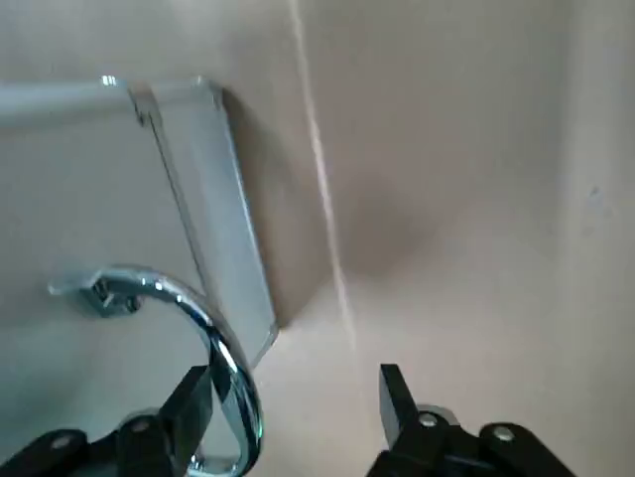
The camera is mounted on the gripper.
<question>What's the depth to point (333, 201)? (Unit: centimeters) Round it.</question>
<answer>Around 31 centimeters</answer>
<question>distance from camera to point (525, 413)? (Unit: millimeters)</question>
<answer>Around 327 millimeters</answer>
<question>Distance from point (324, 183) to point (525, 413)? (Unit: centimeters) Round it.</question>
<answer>Around 26 centimeters</answer>
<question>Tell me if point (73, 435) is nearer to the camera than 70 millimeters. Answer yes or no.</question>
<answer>No</answer>
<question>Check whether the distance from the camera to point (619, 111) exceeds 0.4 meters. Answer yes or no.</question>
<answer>No</answer>
